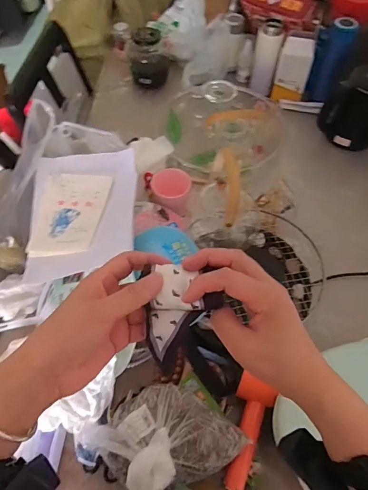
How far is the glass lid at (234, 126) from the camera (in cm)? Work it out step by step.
Edges: (165, 127), (281, 127)
Actual size ~ 29.8 cm
Apparent size = 281 - 165 = 116 px
Focal length ~ 360 px
Depth = focal length * actual size / apparent size = 360 * 29.8 / 116 = 92.5 cm
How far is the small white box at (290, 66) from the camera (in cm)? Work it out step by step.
Edges: (303, 32), (284, 99)
Actual size ~ 18.9 cm
Apparent size = sqrt((303 - 284)**2 + (99 - 32)**2) = 70 px
Depth = focal length * actual size / apparent size = 360 * 18.9 / 70 = 97.2 cm
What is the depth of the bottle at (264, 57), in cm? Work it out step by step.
Edges: (274, 19), (256, 92)
Actual size ~ 21.1 cm
Apparent size = sqrt((274 - 256)**2 + (92 - 19)**2) = 75 px
Depth = focal length * actual size / apparent size = 360 * 21.1 / 75 = 101.3 cm
